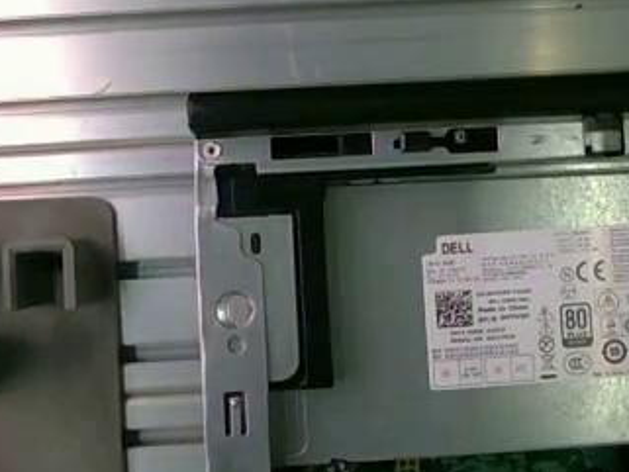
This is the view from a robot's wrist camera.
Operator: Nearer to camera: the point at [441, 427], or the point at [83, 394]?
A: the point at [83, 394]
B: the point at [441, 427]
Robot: B
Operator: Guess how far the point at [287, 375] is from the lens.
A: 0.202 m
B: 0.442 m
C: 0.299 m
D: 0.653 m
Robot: A
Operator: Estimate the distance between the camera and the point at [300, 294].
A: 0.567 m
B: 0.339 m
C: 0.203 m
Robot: C
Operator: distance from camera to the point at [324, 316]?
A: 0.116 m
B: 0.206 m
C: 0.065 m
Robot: B
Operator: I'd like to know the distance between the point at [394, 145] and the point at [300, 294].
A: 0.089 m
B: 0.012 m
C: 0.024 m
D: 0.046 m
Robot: D
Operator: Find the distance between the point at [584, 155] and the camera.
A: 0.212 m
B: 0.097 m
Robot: A
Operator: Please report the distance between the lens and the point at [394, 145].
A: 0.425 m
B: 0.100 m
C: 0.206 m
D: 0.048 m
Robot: C
